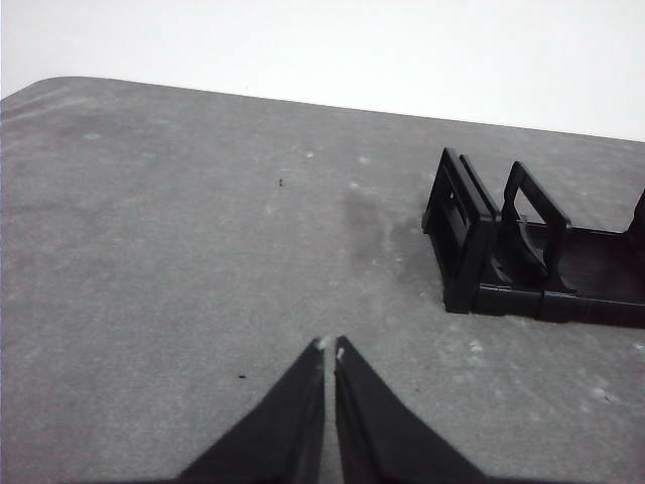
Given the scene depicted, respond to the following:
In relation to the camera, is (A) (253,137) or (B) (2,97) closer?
(A) (253,137)

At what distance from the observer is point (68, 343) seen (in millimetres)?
262

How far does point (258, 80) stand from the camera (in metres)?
0.70

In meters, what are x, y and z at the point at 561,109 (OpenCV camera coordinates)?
(0.365, -0.210, 0.726)

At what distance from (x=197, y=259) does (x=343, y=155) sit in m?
0.27

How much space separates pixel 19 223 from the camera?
35.4cm

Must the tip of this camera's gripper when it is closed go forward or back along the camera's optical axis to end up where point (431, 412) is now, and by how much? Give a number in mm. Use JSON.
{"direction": "forward", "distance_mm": 130}

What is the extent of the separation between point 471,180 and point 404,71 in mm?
420

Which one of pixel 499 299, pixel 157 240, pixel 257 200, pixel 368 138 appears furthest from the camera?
pixel 368 138

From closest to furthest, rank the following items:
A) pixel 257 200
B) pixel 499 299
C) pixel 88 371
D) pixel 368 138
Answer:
1. pixel 88 371
2. pixel 499 299
3. pixel 257 200
4. pixel 368 138

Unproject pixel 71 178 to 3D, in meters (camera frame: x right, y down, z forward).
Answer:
(-0.237, -0.058, 0.421)

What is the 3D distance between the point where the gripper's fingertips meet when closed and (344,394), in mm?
28

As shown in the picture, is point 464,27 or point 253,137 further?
point 464,27

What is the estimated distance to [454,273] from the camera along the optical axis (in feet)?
1.06

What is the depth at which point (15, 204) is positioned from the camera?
0.38 meters

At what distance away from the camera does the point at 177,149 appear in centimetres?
50.4

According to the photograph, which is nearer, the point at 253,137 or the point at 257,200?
the point at 257,200

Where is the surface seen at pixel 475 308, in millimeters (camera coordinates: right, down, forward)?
(104, 47, 328)

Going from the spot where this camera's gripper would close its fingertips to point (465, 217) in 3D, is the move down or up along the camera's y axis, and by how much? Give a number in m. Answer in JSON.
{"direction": "up", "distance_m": 0.047}

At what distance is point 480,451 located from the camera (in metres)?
0.24

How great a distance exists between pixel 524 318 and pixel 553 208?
8.2cm

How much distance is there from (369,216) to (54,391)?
11.18 inches

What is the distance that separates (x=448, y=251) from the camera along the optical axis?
0.35m

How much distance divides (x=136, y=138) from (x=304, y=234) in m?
0.26

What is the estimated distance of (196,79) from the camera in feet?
2.29

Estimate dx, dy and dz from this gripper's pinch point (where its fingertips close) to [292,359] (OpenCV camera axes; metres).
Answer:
(-0.023, 0.040, 0.149)

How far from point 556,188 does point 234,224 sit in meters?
0.39
